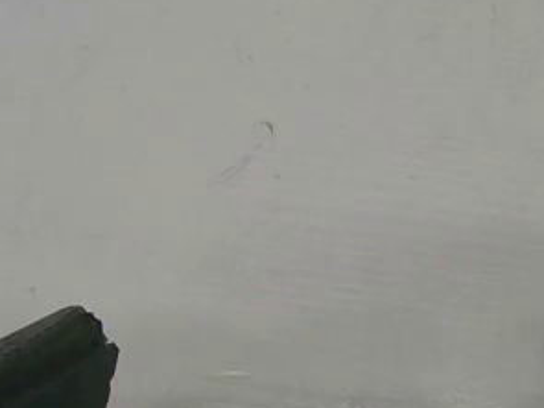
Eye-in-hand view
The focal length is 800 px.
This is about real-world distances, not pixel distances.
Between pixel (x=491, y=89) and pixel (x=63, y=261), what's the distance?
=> 4.8 in
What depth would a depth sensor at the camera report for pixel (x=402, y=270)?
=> 7.7 in
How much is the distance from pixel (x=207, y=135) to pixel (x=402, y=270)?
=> 2.6 in
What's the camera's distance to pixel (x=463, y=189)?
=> 8.0 in
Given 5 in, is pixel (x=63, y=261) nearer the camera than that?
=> no
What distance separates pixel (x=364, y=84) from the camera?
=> 8.8 in
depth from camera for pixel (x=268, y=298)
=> 7.7 in
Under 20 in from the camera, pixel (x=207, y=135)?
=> yes
